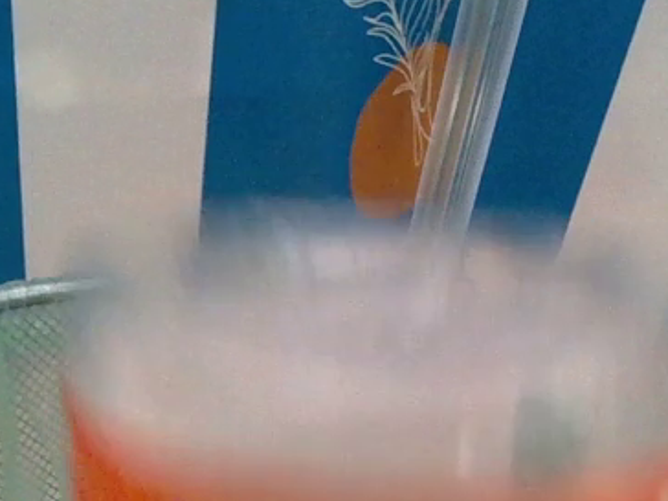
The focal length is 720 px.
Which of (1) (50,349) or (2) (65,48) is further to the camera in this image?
(2) (65,48)

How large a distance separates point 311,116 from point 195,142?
103mm

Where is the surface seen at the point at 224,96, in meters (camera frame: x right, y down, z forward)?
(-0.072, -0.101, 0.487)

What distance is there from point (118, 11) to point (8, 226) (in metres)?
0.135

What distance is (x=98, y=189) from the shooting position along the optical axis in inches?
17.64

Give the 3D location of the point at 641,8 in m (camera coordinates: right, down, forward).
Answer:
(0.235, -0.185, 0.557)

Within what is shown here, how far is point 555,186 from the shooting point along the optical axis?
633mm

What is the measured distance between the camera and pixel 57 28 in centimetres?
39.2

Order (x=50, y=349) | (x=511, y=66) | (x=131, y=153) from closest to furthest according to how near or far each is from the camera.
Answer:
(x=50, y=349)
(x=131, y=153)
(x=511, y=66)

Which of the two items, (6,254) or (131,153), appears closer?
(6,254)

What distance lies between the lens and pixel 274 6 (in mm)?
485

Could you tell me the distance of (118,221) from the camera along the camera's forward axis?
468 millimetres

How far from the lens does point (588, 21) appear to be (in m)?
0.587

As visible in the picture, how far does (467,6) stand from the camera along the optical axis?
625 millimetres

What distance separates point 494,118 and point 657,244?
0.185m

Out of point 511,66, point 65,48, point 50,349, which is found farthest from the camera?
point 511,66

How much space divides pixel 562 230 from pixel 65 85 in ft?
1.391

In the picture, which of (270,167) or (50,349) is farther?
(270,167)

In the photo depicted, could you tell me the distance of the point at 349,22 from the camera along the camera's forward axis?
0.540 meters

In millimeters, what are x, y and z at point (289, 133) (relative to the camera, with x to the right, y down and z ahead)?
(-33, -85, 541)

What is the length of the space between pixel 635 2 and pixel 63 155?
1.415 ft

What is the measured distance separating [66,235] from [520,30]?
412 mm

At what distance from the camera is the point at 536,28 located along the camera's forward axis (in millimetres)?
618
